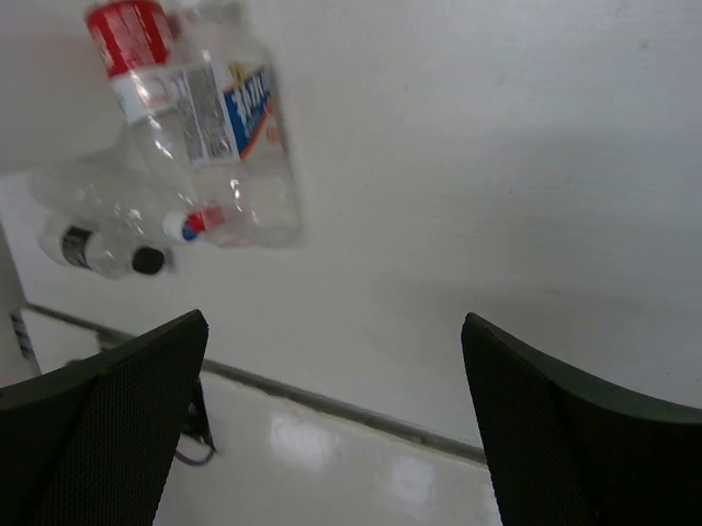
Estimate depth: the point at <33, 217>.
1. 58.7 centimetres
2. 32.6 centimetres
1. 58.7 centimetres
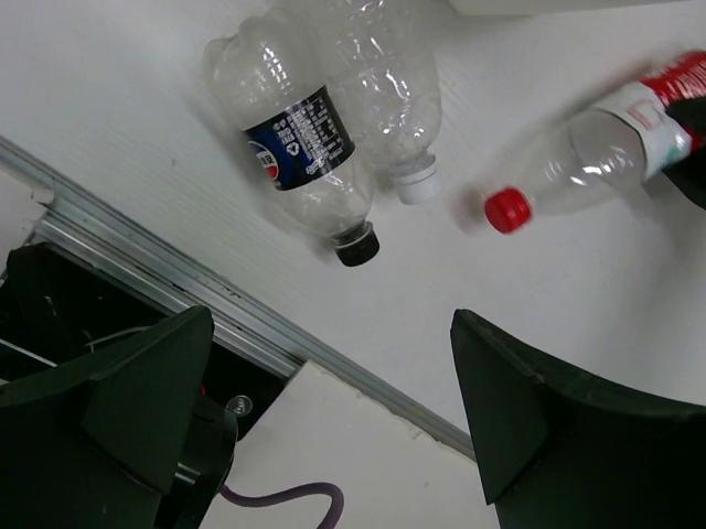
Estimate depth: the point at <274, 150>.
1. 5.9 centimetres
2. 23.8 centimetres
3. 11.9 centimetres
2. 23.8 centimetres
